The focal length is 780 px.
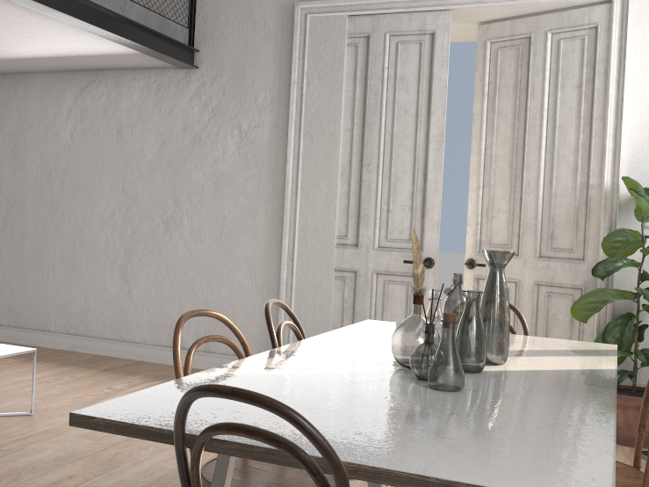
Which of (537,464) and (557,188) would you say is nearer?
(537,464)

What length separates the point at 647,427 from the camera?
4.71 metres

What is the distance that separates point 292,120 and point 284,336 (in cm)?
167

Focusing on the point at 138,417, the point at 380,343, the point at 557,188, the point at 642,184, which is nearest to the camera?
the point at 138,417

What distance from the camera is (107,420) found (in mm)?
1649

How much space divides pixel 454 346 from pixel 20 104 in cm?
594

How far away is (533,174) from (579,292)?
0.89m

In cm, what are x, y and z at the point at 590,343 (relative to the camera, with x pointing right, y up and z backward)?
(112, -42, -336)

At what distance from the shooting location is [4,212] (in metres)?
7.04

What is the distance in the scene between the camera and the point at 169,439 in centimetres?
160

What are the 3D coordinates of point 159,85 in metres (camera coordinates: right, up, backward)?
(-1.39, 1.33, -6.46)

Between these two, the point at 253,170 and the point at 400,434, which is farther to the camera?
the point at 253,170

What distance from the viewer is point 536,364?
2723mm

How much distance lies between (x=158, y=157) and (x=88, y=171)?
726 mm

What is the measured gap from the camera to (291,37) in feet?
19.8

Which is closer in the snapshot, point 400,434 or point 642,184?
point 400,434

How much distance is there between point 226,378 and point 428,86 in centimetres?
400

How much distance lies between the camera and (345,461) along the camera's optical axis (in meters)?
1.47

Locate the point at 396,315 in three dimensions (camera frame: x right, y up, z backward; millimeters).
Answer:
(530, -529, -5804)

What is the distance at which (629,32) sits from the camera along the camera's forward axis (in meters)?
5.21

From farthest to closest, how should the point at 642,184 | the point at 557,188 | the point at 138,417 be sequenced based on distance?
the point at 557,188
the point at 642,184
the point at 138,417

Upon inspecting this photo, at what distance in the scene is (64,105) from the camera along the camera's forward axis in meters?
6.81

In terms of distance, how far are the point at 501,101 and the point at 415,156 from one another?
78cm
